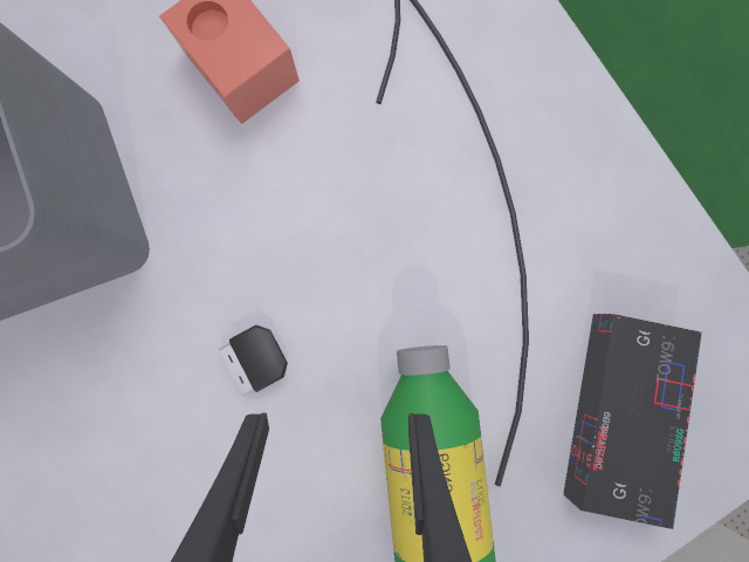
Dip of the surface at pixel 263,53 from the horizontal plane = 0 deg
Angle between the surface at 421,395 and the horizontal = 35 deg
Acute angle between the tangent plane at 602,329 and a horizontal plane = 90 deg
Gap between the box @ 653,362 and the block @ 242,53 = 0.249 m
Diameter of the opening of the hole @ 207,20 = 0.024 m
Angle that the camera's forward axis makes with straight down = 5 deg
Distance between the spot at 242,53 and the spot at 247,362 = 0.186 m
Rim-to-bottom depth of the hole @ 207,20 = 0.008 m
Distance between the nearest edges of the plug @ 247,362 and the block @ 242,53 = 0.134 m
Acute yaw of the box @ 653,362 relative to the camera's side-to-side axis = 78 deg
